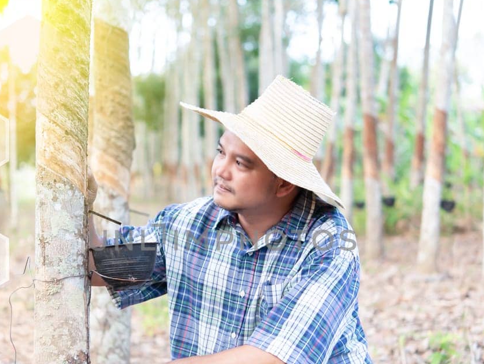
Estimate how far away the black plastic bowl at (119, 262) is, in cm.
245.1
